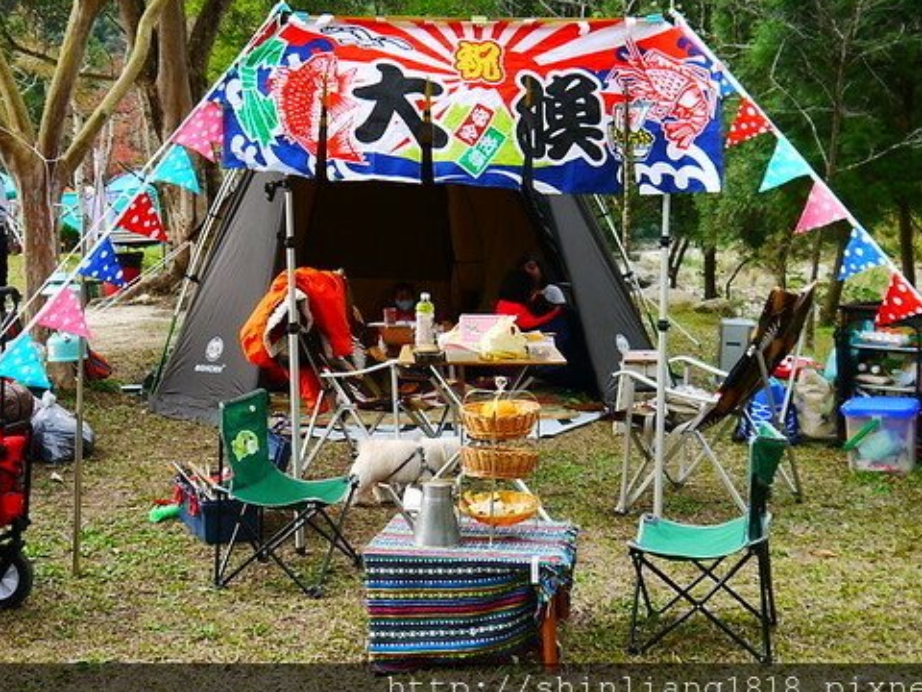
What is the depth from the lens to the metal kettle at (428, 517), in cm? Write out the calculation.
Edge pixels: (433, 479), (433, 548)
Real size across the view ≈ 22.0 cm
Size in pixels = 548 − 479 = 69 px
Focal length ≈ 1320 px
Distance from the camera = focal length × real size / size in pixels = 1320 × 22.0 / 69 = 420.9 cm
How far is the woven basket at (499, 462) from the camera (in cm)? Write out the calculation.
Edge pixels: (460, 461), (538, 463)
Real size across the view ≈ 25.3 cm
Size in pixels = √((538 − 460)² + (463 − 461)²) = 78 px
Distance from the camera = focal length × real size / size in pixels = 1320 × 25.3 / 78 = 428.2 cm
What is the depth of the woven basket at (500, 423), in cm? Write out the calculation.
Edge pixels: (461, 418), (539, 418)
Real size across the view ≈ 25.6 cm
Size in pixels = 539 − 461 = 78 px
Distance from the camera = focal length × real size / size in pixels = 1320 × 25.6 / 78 = 433.2 cm
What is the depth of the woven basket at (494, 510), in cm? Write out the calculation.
Edge pixels: (460, 507), (540, 507)
Real size across the view ≈ 26.5 cm
Size in pixels = 540 − 460 = 80 px
Distance from the camera = focal length × real size / size in pixels = 1320 × 26.5 / 80 = 437.2 cm
